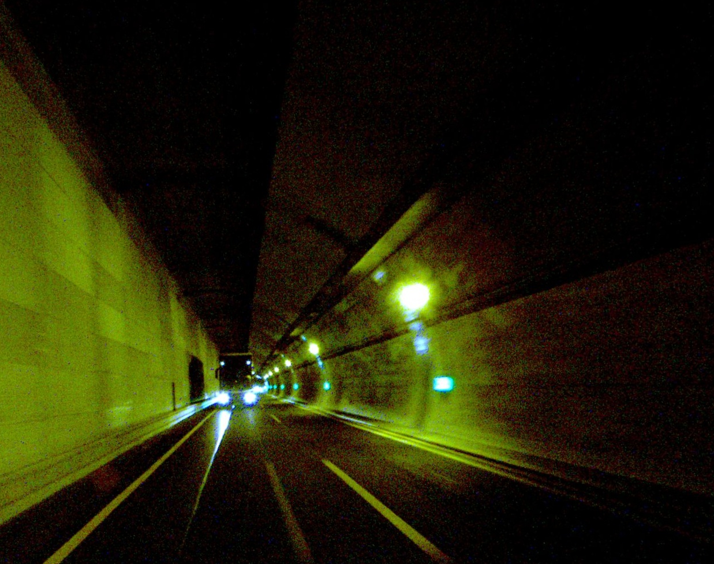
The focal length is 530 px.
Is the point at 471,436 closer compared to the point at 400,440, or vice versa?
the point at 471,436

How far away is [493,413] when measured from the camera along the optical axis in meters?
12.2

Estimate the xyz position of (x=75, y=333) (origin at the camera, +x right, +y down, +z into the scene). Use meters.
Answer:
(-6.40, 1.06, 11.04)

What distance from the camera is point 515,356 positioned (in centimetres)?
1169

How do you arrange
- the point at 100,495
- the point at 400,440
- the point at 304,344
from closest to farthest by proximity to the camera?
the point at 100,495 → the point at 400,440 → the point at 304,344

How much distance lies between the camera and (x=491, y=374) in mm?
12612

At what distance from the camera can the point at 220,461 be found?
1079 cm

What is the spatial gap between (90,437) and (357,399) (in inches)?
622

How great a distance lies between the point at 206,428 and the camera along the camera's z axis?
19596mm

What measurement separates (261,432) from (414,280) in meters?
7.15

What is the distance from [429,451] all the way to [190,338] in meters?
29.3

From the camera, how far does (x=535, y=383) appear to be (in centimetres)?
1091

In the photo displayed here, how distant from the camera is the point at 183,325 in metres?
33.9

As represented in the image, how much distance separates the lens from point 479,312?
41.9 feet

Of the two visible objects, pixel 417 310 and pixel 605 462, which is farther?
pixel 417 310

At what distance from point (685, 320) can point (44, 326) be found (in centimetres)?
1006

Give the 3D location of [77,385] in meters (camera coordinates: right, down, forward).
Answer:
(-6.29, 2.20, 10.71)

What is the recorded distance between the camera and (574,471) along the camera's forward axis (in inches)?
351

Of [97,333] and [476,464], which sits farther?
[97,333]

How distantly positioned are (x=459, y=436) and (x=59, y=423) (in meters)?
9.48

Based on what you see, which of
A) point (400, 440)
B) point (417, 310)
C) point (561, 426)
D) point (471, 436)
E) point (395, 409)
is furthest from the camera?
point (395, 409)

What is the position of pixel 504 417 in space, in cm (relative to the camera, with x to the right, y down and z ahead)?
(304, 291, 1174)

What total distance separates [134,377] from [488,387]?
448 inches
